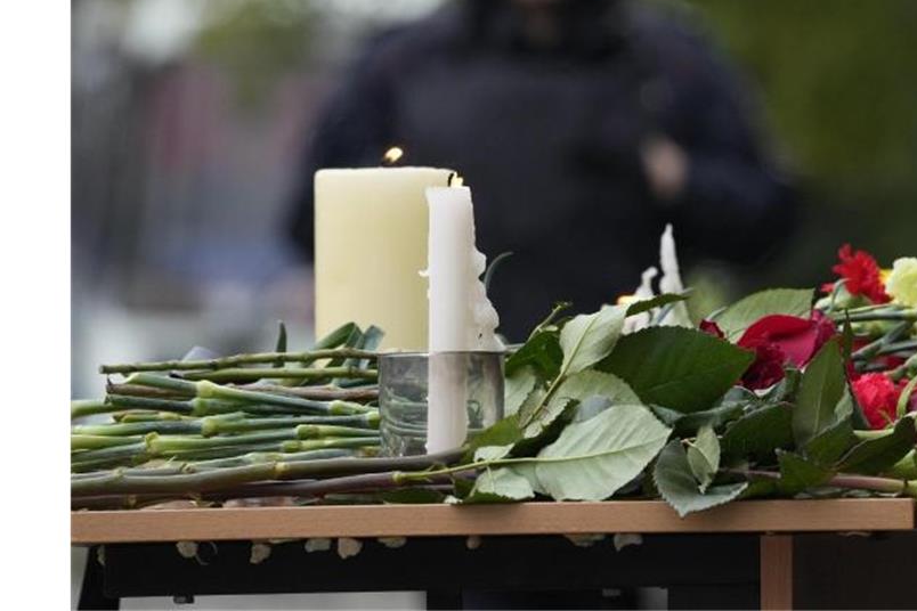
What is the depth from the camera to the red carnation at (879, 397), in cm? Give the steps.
Opposite edges: (875, 373), (875, 429)
True span parallel to the image plane ≈ 3.0 cm
Span in the image = 429 - 373 = 56 px
Focal length ≈ 9310 px
Distance = focal length · true span / span in the image = 9310 · 3.0 / 56 = 498.8 cm
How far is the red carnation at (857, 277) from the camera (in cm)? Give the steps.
Opposite edges: (831, 269), (886, 289)
True span parallel to the image plane ≈ 3.2 cm
Span in the image = √((886 - 831)² + (289 - 269)²) = 59 px
Distance = focal length · true span / span in the image = 9310 · 3.2 / 59 = 504.9 cm
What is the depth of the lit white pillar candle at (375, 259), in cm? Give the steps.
Opposite edges: (382, 166), (383, 352)
True span parallel to the image plane ≈ 10.2 cm
Span in the image = √((383 - 382)² + (352 - 166)²) = 186 px
Distance = focal length · true span / span in the image = 9310 · 10.2 / 186 = 510.5 cm
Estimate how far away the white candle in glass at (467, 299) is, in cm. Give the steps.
Opposite edges: (455, 175), (453, 451)
True span parallel to the image plane ≈ 14.2 cm
Span in the image = √((455 - 453)² + (451 - 175)²) = 276 px
Distance = focal length · true span / span in the image = 9310 · 14.2 / 276 = 479.0 cm
